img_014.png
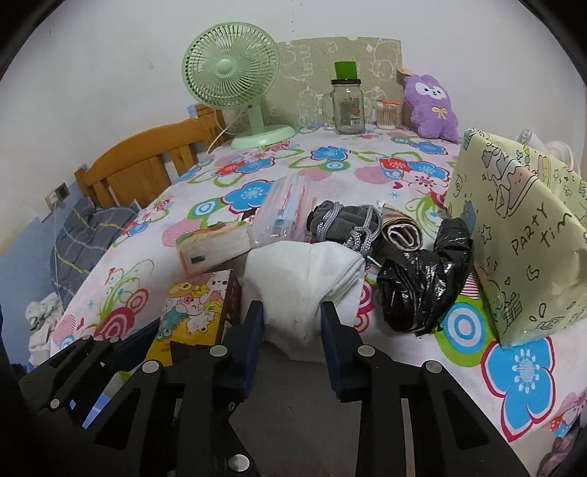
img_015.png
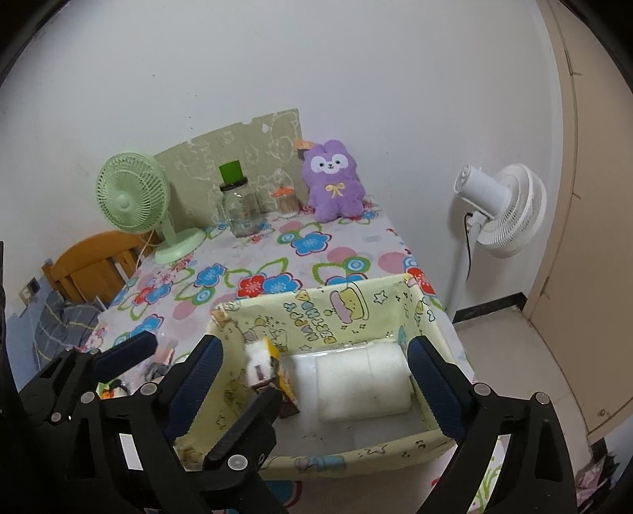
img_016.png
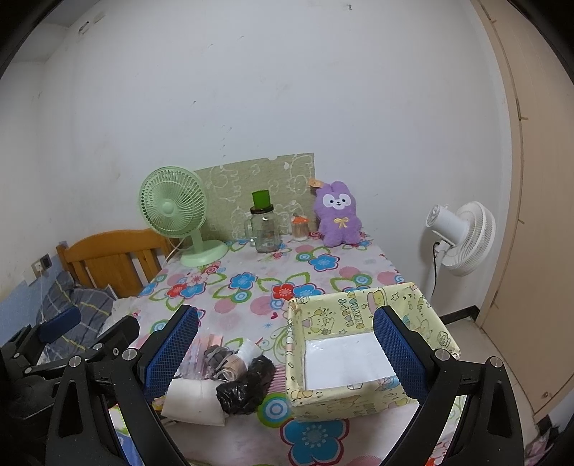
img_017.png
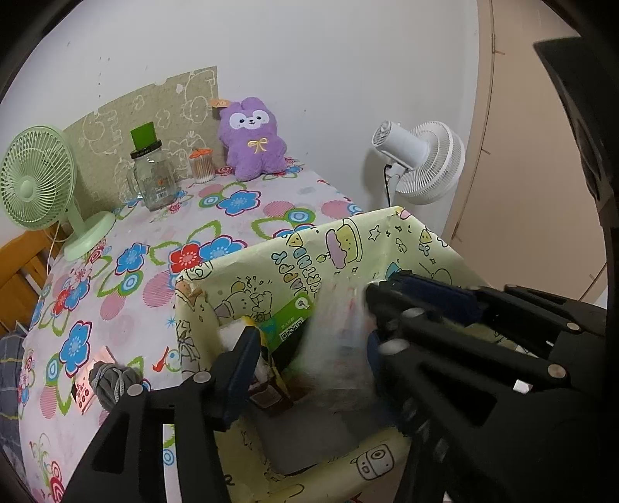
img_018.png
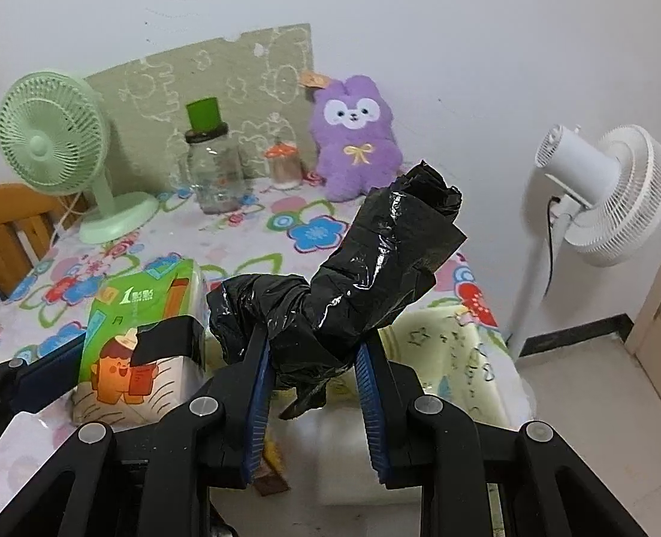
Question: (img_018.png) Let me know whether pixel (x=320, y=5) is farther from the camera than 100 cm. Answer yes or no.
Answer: no

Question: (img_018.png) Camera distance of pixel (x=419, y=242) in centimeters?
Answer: around 10.1 cm

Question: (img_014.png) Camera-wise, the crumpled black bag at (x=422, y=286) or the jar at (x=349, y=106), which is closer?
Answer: the crumpled black bag

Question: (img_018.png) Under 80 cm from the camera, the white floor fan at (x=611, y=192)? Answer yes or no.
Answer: yes

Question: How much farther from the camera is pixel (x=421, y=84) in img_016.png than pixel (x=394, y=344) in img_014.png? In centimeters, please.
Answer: 43.2 cm

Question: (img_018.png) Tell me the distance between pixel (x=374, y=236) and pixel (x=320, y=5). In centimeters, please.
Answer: around 60.0 cm

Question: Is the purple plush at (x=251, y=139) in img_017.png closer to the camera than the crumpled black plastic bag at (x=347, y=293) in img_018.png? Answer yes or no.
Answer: no

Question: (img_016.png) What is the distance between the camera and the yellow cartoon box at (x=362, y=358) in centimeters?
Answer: around 28.7 cm

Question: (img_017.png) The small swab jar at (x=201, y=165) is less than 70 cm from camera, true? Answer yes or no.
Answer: yes

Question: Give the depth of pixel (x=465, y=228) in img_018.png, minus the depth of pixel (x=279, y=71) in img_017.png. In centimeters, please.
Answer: 34.3 cm

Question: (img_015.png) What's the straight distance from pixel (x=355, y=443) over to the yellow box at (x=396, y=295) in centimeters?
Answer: around 14.6 cm

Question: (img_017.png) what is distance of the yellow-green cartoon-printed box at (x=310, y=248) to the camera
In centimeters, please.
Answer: around 17.9 cm

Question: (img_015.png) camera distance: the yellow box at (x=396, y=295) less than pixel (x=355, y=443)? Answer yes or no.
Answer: no

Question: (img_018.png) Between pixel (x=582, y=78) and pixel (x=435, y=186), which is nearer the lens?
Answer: pixel (x=435, y=186)

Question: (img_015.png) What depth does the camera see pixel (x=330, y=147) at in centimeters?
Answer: around 56.8 cm

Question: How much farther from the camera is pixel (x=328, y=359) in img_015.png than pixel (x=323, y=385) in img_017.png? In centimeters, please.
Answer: 9.0 cm

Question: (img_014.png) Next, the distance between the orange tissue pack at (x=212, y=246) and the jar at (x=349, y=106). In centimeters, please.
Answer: around 46.2 cm

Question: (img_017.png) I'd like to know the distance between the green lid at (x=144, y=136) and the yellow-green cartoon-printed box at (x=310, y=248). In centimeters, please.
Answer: around 42.9 cm

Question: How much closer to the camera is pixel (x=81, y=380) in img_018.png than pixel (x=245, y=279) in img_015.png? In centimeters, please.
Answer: 31.8 cm

